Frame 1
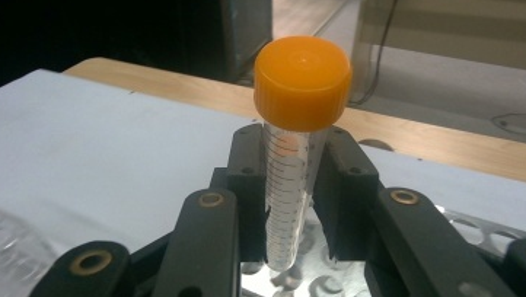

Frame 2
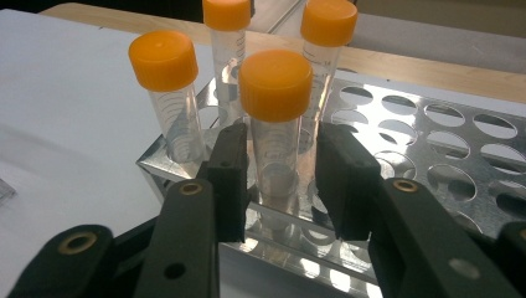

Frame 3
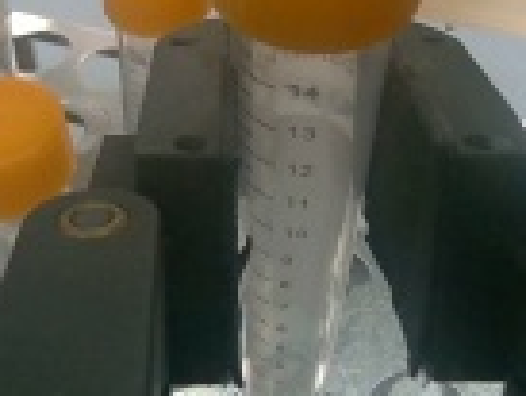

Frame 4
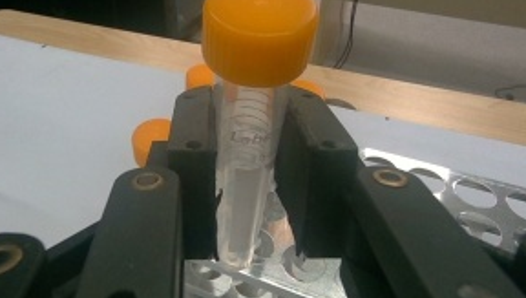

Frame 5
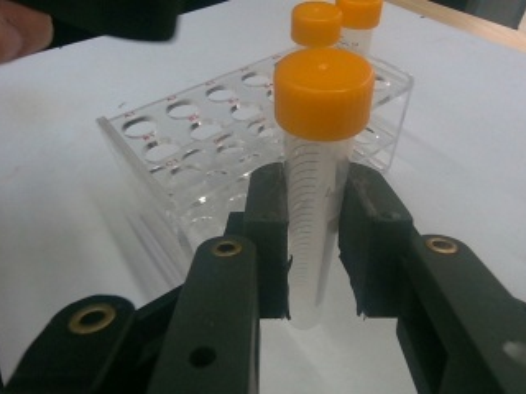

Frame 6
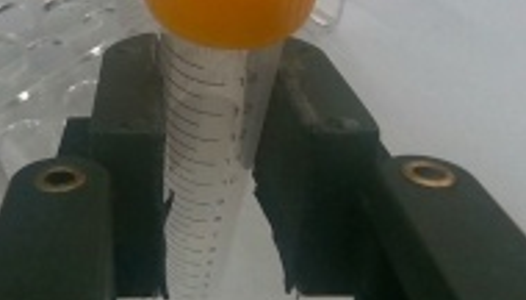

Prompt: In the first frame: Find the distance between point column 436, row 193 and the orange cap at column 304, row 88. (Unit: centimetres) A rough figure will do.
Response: 31 centimeters

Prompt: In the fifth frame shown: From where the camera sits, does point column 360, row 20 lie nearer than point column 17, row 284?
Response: yes

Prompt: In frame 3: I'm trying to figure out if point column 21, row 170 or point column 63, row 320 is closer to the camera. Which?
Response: point column 63, row 320

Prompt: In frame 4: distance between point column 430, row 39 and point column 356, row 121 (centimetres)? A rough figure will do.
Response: 190 centimeters

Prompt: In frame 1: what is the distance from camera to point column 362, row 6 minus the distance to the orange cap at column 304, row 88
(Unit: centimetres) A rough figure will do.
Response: 131 centimeters

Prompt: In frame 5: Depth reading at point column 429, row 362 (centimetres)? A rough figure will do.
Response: 6 centimeters

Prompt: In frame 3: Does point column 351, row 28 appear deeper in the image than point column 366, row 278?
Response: no

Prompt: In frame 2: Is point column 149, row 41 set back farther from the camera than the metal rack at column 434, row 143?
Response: no

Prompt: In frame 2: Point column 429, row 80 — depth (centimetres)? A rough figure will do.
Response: 33 centimeters

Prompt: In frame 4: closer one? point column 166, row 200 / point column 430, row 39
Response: point column 166, row 200

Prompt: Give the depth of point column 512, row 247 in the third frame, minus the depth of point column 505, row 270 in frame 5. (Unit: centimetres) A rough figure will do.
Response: -11 centimeters

